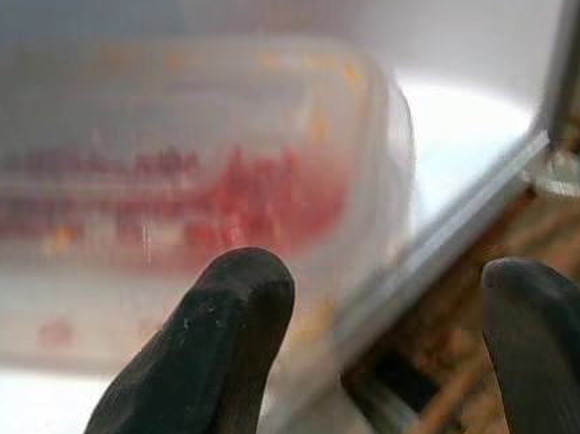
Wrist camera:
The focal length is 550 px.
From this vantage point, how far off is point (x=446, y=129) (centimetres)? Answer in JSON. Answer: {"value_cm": 25.5}
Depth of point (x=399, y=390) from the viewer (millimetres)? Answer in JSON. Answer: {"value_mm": 207}
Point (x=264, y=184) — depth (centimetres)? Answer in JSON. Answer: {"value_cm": 21.4}
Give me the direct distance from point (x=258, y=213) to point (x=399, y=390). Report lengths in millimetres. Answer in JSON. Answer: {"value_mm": 88}
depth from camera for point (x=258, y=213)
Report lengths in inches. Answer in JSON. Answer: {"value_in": 7.9}
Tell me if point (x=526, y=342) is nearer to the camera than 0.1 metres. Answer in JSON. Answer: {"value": true}
